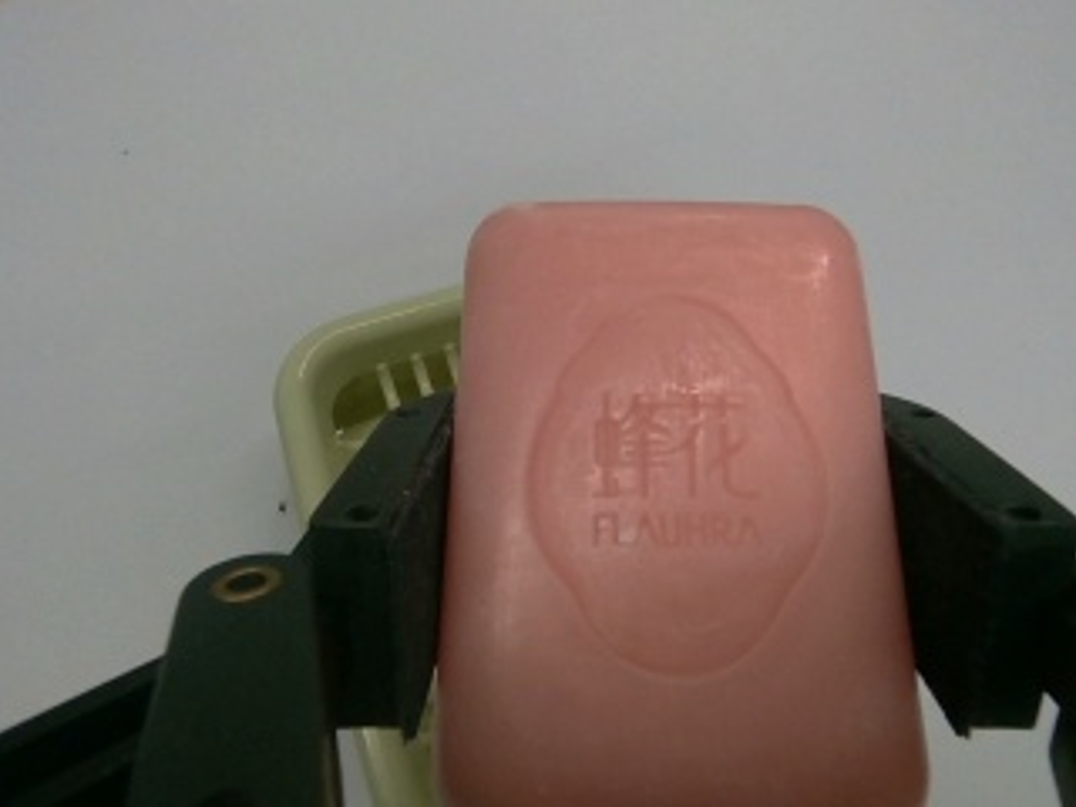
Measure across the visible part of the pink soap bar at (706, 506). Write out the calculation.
Physical size ≈ 4.5 cm
Edges: (452, 506), (889, 506)
Size in pixels = 889 − 452 = 437 px
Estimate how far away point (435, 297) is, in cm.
17.8
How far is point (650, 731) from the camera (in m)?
0.07
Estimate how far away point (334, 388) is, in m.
0.17
